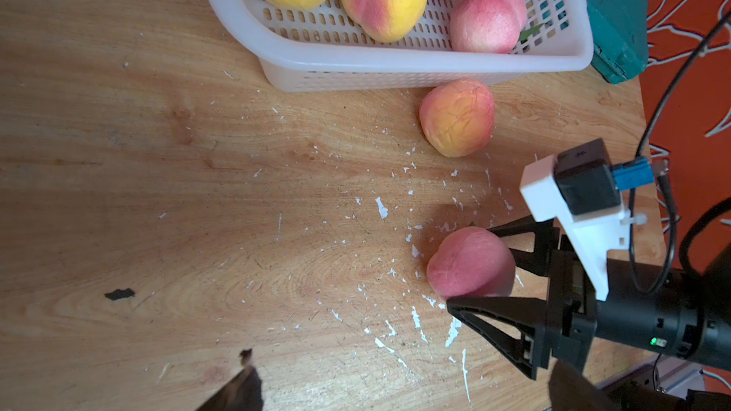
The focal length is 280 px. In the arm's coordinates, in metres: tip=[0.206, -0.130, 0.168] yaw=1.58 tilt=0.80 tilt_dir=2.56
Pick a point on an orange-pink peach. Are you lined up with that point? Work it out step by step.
Orange-pink peach: at (457, 118)
Where the gripper would land if lowered vertically: (300, 318)
Gap right in the image: about 0.117 m
Gap up in the image: about 0.162 m
Image right, in the arm's axes = (cos(yaw), sin(yaw)) = (cos(1.58), sin(1.58)) = (-0.009, 1.000)
Image up, in the arm's axes = (-sin(yaw), cos(yaw)) = (-1.000, -0.009)
Move = gap right * image right + gap up * image up = 0.117 * (-0.009, 1.000) + 0.162 * (-1.000, -0.009) = (-0.163, 0.116) m
Goal = tip + move = (0.206, -0.130) + (-0.163, 0.116) = (0.043, -0.014) m
Length of the move = sqrt((-0.163)^2 + 0.116^2) = 0.200 m
Lined up (within 0.02 m)? 0.200 >= 0.02, so no
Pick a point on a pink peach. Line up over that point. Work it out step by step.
Pink peach: at (471, 264)
Where the gripper would land if lowered vertically: (300, 318)
Gap right in the image: about 0.119 m
Gap up in the image: about 0.039 m
Image right, in the arm's axes = (cos(yaw), sin(yaw)) = (cos(1.58), sin(1.58)) = (-0.009, 1.000)
Image up, in the arm's axes = (-sin(yaw), cos(yaw)) = (-1.000, -0.009)
Move = gap right * image right + gap up * image up = 0.119 * (-0.009, 1.000) + 0.039 * (-1.000, -0.009) = (-0.040, 0.119) m
Goal = tip + move = (0.206, -0.130) + (-0.040, 0.119) = (0.166, -0.011) m
Length of the move = sqrt((-0.040)^2 + 0.119^2) = 0.126 m
Lined up already (within 0.02 m)? 0.126 >= 0.02, so no
